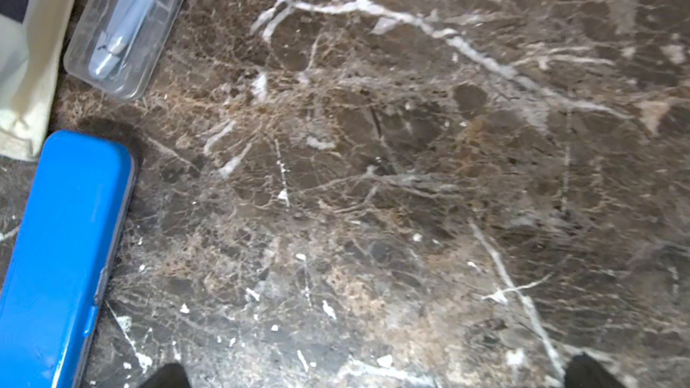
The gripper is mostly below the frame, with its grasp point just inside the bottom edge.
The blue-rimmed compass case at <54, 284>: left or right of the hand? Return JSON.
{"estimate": "left"}
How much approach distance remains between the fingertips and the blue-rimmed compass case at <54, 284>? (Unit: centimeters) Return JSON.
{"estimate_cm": 8.8}
